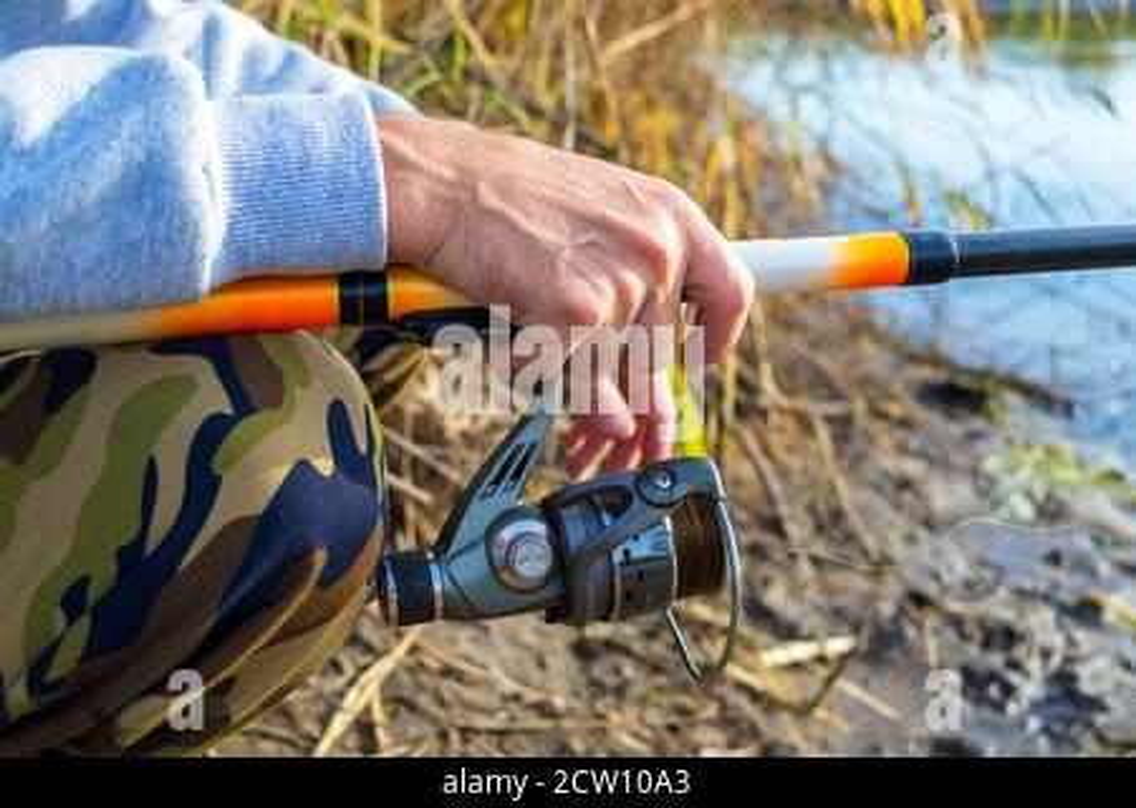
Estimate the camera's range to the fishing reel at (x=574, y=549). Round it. approximately 94 cm
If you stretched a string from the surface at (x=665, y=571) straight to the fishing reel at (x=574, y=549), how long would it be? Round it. approximately 3 cm
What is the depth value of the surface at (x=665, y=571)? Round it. approximately 95 cm
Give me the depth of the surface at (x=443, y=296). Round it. approximately 93 cm
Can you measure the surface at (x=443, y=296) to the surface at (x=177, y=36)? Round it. approximately 19 cm
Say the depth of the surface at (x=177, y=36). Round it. approximately 105 cm
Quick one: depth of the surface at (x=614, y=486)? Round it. approximately 95 cm
